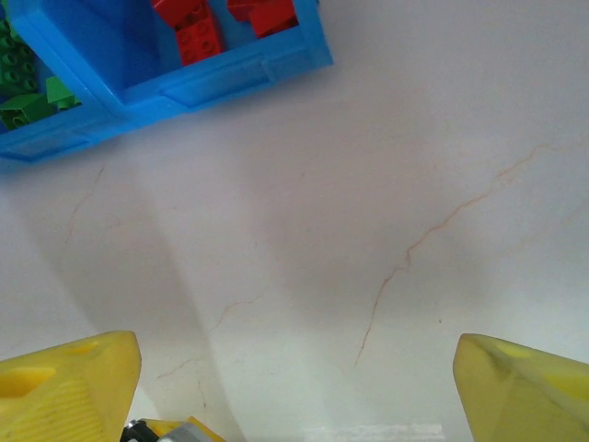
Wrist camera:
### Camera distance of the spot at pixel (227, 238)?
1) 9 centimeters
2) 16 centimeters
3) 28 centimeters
3)

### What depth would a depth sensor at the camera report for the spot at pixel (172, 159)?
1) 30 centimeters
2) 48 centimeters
1)

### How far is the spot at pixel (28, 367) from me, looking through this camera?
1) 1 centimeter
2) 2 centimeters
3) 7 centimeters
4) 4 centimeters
3)

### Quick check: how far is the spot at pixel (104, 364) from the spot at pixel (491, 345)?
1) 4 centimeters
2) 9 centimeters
2)

